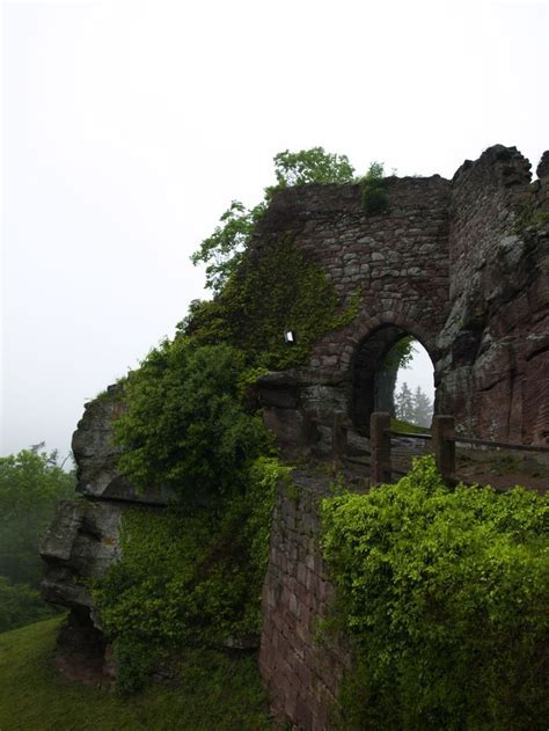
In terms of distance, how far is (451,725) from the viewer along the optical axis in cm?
312

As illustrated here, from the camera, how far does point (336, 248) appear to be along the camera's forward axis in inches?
448

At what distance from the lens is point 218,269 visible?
19969 mm

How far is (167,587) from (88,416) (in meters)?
4.18

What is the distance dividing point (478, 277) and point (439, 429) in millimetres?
5350

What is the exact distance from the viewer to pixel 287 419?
371 inches

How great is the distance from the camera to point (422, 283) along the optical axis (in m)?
10.8

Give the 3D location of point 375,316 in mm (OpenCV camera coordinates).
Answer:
(2265, -1087, 10789)

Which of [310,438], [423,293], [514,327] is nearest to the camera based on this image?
[514,327]

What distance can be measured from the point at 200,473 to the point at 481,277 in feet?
20.0

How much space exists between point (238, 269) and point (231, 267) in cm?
787

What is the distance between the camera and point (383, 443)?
5371mm

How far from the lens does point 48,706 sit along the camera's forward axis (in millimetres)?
7922

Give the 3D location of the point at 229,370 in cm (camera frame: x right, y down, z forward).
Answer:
(-88, 9, 958)

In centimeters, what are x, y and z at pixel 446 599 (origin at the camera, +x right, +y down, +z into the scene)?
(119, 161, 333)

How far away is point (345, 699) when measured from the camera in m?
4.12

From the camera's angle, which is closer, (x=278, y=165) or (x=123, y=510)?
(x=123, y=510)

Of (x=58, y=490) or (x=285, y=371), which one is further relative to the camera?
(x=58, y=490)

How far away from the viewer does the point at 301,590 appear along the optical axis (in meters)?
5.94

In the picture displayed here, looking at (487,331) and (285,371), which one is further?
(285,371)

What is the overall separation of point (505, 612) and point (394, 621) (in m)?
1.03

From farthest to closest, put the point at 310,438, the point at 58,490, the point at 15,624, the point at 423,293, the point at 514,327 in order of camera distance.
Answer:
the point at 58,490, the point at 15,624, the point at 423,293, the point at 310,438, the point at 514,327

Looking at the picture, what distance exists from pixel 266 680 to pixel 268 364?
5.80 metres
